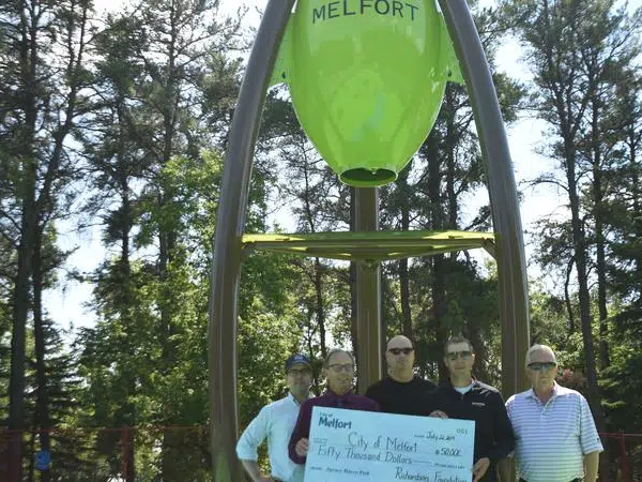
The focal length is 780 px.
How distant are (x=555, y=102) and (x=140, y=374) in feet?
54.7

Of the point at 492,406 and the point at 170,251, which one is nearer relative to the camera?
the point at 492,406

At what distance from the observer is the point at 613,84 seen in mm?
26961

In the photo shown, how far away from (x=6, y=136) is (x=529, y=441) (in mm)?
22634

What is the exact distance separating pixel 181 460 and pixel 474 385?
12986mm

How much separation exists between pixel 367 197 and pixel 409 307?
21.4 m

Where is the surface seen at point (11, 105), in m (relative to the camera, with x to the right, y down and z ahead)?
(-9.27, -4.06, 23.80)

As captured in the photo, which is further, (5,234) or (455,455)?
(5,234)

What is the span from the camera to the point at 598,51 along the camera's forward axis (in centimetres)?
2693

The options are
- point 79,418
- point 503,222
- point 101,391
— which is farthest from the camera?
point 79,418

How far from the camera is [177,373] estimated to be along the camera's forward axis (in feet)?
67.0

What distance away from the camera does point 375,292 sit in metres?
6.35

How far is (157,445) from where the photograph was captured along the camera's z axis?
54.0ft

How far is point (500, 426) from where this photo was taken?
3.83m

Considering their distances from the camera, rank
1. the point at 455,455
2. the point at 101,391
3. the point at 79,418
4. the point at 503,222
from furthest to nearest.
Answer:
1. the point at 79,418
2. the point at 101,391
3. the point at 503,222
4. the point at 455,455

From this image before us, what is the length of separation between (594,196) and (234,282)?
2466 cm

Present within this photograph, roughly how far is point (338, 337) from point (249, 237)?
29.8m

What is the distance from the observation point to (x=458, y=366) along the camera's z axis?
3.86 metres

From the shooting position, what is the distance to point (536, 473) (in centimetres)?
386

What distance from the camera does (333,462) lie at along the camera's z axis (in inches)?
143

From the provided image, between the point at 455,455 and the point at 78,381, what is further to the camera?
the point at 78,381

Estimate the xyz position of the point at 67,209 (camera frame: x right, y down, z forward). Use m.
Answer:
(-8.22, -1.03, 25.75)

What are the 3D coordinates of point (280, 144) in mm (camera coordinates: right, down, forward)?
(-1430, -3468, 27938)
